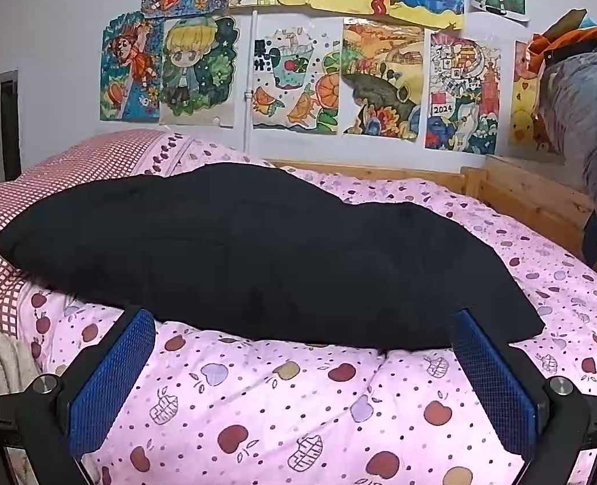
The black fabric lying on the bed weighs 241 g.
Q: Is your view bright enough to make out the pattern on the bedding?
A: Yes, the light is good enough to see the pattern clearly.
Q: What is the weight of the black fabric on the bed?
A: 241 g
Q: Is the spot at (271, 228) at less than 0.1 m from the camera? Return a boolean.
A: false
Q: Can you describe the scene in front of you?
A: A long black piece of fabric, possibly a garment, lies across a bed with pink bedding patterned with fruit and baskets. Colourful drawings are stuck to the white wall behind the bed, and part of something grey and fluffy shows at the right edge. My two gripper fingers, with blue pads, are in the foreground.
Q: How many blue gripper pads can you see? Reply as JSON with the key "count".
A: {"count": 2}
